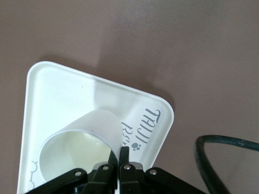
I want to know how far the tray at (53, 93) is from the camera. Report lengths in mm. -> 238
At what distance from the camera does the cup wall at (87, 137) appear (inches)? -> 8.1
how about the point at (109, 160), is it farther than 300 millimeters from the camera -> No.
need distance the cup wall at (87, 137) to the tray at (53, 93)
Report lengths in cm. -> 9.2
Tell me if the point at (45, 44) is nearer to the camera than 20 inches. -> Yes.
